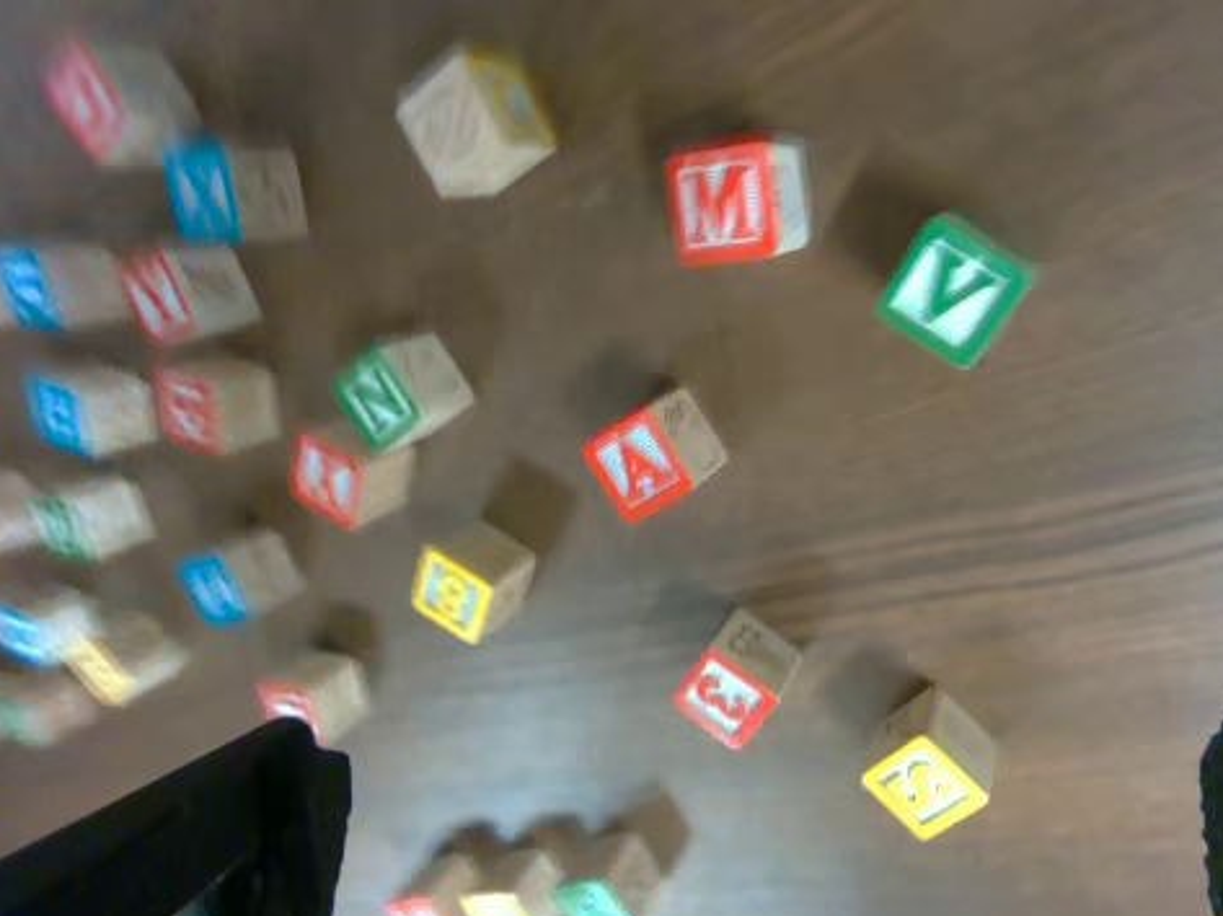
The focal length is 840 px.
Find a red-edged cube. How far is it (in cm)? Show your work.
Location: (738, 195)
Edges: (673, 209), (807, 194)
Size in the image = sqrt((807 - 673)**2 + (209 - 194)**2) = 135 px
Actual size ~ 4.0 cm
Depth = focal length * actual size / size in the image = 840 * 4.0 / 135 = 24.9 cm
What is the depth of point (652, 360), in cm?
29.1
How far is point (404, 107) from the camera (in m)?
0.257
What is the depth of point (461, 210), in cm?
29.8
